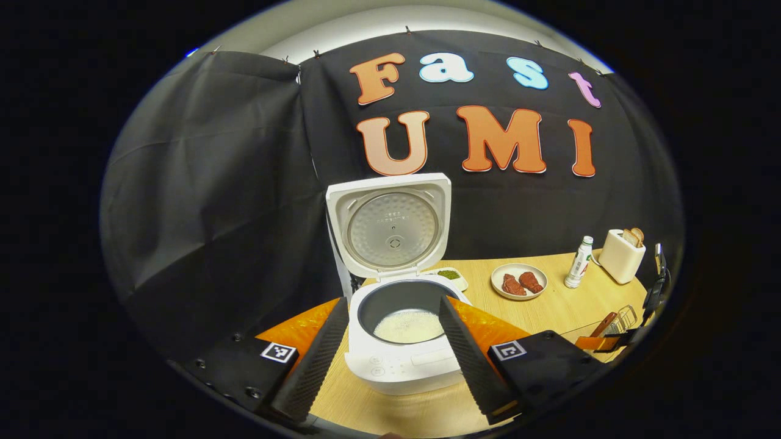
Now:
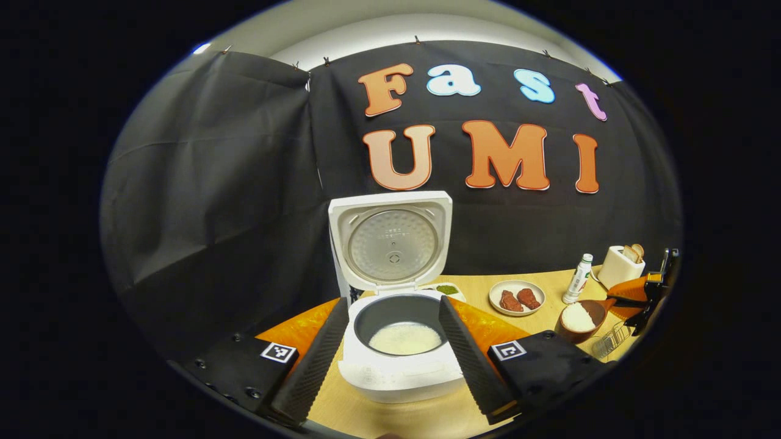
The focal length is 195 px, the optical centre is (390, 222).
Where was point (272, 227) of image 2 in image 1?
[269, 220]
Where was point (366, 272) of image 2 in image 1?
[367, 259]
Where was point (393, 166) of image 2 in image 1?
[389, 152]
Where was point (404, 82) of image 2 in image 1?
[396, 70]
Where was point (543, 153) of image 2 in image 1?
[538, 137]
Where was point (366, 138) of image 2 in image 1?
[360, 126]
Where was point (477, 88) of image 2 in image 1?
[470, 74]
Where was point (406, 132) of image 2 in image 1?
[400, 118]
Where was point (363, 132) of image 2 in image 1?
[357, 120]
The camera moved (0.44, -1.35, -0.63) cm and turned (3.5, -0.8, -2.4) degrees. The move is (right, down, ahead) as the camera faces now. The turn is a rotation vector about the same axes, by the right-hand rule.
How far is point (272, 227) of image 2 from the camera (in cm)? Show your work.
Match in image 1: (269, 220)
Lens distortion: too large to triangulate
Depth by eye ≈ 72.0 cm
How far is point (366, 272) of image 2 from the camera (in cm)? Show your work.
Match in image 1: (367, 259)
Lens distortion: too large to triangulate
Depth by eye ≈ 44.4 cm
